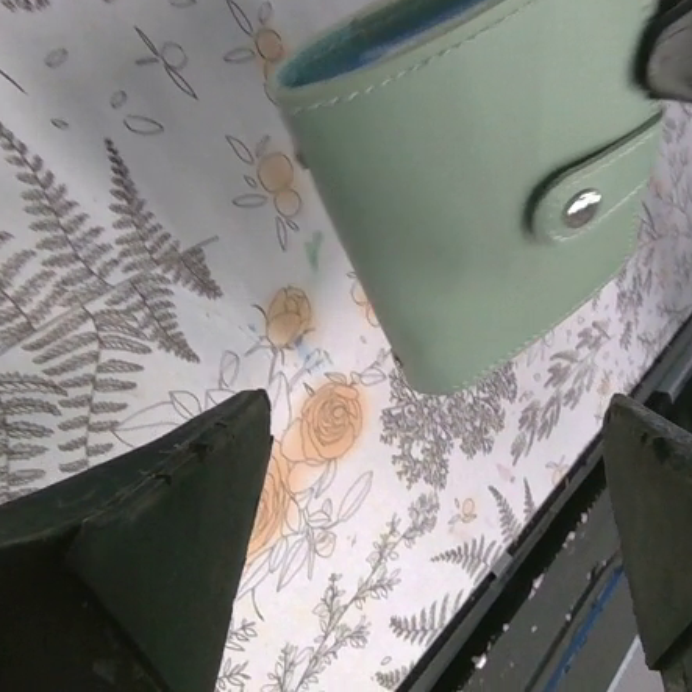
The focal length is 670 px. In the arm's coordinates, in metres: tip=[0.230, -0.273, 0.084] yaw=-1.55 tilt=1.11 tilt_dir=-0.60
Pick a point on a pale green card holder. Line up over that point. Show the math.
Pale green card holder: pixel (472, 117)
Where the gripper would land: (242, 379)
Gap right in the picture: about -0.013 m (measured parallel to the ground, though from here the point appears right of the landing spot)
Gap up in the picture: about 0.058 m
Picture right, in the arm's axes = (cos(yaw), sin(yaw)) = (cos(-1.55), sin(-1.55)) = (0.021, -1.000)
Picture up, in the arm's axes = (-sin(yaw), cos(yaw)) = (1.000, 0.021)
Move = gap right * picture right + gap up * picture up = -0.013 * (0.021, -1.000) + 0.058 * (1.000, 0.021) = (0.058, 0.014) m
New position = tip + move = (0.230, -0.273) + (0.058, 0.014) = (0.288, -0.259) m
Length of the move = sqrt(0.058^2 + 0.014^2) = 0.060 m
Lined up already (within 0.02 m)? 0.060 >= 0.02, so no
